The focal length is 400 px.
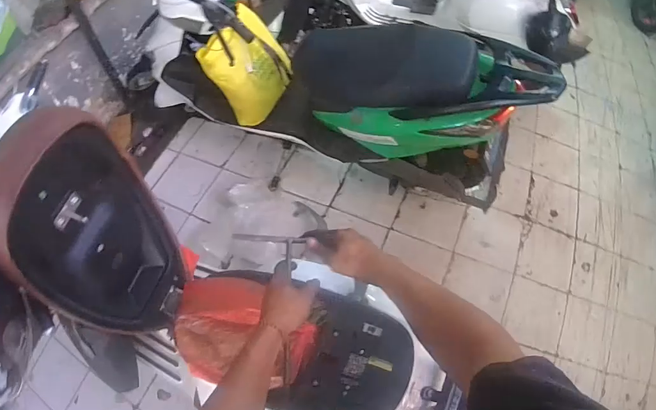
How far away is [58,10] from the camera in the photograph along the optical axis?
1.528 metres

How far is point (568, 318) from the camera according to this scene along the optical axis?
146.7 cm

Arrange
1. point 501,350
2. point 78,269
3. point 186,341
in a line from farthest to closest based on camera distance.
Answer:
point 186,341
point 78,269
point 501,350

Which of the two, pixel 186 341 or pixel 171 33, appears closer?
pixel 186 341

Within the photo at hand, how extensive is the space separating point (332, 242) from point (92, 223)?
1.464 feet

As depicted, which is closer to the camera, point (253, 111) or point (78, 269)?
point (78, 269)

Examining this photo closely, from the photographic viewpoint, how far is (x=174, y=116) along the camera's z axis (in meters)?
2.343

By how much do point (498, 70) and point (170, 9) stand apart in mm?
1093

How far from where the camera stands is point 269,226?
170.2 cm

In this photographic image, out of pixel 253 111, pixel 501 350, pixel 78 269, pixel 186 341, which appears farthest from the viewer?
pixel 253 111

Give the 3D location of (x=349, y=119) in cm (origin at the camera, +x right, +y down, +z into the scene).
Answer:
(7.8, -30.6, 140.6)

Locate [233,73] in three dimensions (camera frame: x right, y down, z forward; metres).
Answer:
(-0.357, -0.507, 1.430)

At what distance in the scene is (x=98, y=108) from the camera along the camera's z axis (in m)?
2.057

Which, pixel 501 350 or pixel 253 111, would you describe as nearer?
pixel 501 350

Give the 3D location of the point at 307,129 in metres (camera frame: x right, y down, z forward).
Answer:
(-0.082, -0.303, 1.574)

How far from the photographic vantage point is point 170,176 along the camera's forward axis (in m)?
1.973

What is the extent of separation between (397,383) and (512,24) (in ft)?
5.551

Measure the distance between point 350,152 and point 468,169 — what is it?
695 millimetres

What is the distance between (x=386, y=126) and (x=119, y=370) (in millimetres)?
1162

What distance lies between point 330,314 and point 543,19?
1.679 m

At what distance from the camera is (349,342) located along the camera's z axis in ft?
2.454

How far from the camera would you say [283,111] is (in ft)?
5.431

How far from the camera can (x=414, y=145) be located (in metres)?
1.315
